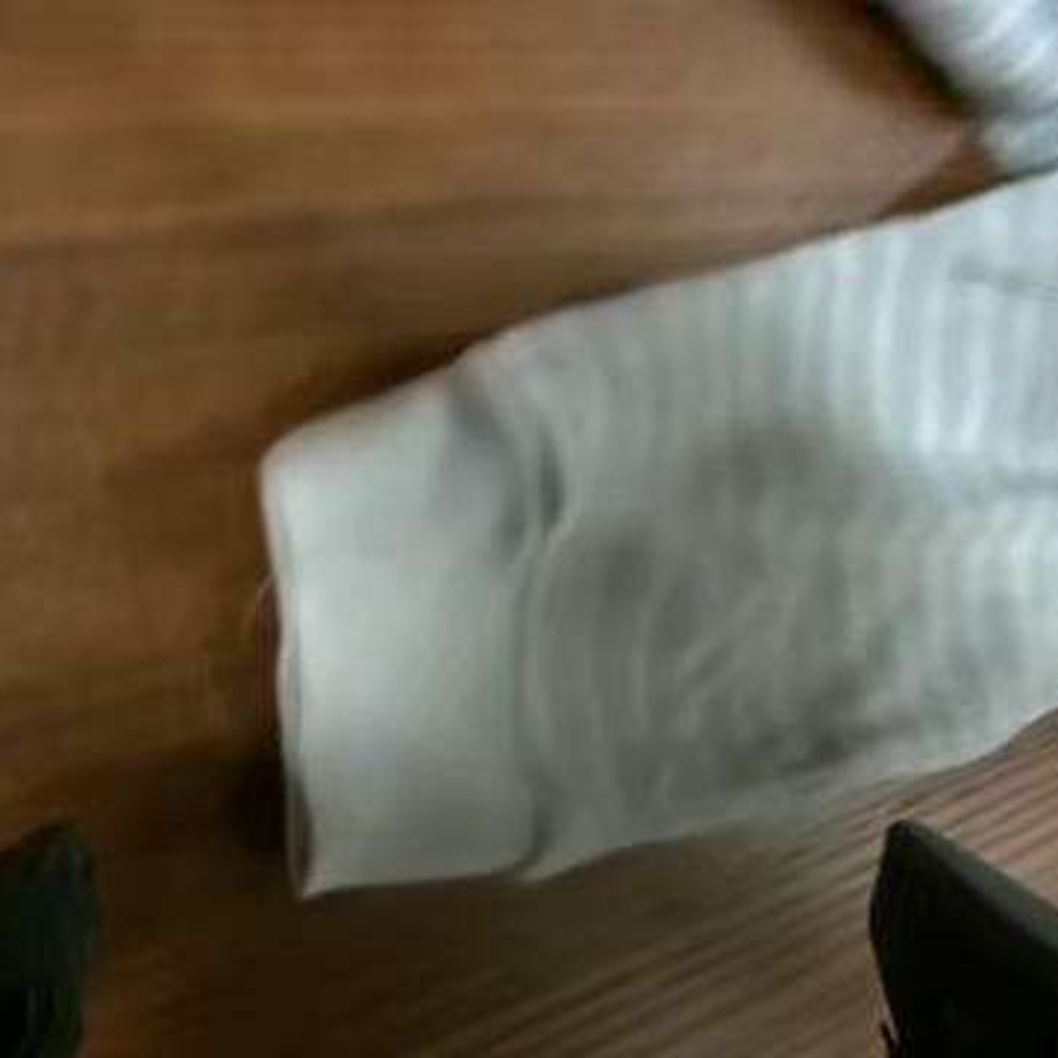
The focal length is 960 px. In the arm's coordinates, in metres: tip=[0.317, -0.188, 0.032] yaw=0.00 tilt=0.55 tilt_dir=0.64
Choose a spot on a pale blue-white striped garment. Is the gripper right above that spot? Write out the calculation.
Pale blue-white striped garment: at (821, 504)
Spot straight below the gripper: (348, 733)
Offset right in the picture ~ 0.087 m
Offset up in the picture ~ 0.028 m
Picture right, in the arm's axes = (cos(yaw), sin(yaw)) = (cos(0.00), sin(0.00)) = (1.000, 0.000)
Picture up, in the arm's axes = (-sin(yaw), cos(yaw)) = (0.000, 1.000)
Move = offset right * picture right + offset up * picture up = 0.087 * (1.000, 0.000) + 0.028 * (0.000, 1.000) = (0.087, 0.028) m
Target = tip + move = (0.317, -0.188) + (0.087, 0.028) = (0.404, -0.160) m
Distance to move = sqrt(0.087**2 + 0.028**2) = 0.091 m
Lined up (within 0.02 m)? 0.091 >= 0.02, so no
